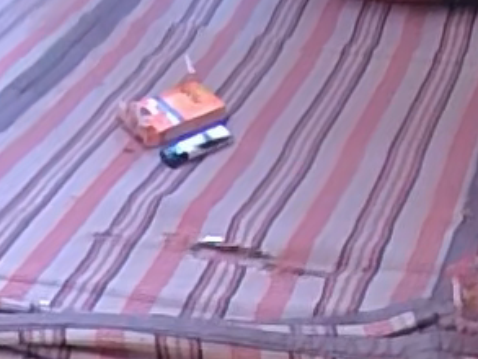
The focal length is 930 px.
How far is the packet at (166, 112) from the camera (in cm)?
93.6
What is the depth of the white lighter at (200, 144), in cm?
90.8
